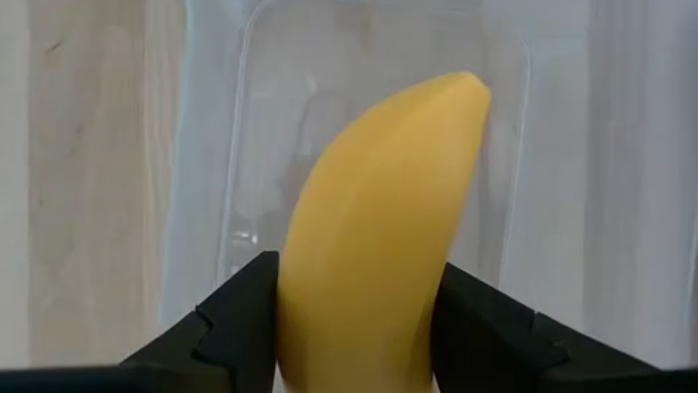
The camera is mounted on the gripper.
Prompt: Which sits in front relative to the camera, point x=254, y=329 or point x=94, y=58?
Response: point x=254, y=329

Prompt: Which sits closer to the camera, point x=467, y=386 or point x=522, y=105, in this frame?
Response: point x=467, y=386

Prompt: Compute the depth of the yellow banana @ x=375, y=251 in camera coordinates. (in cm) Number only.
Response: 7.0

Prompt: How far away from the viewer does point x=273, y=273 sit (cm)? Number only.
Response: 9.3

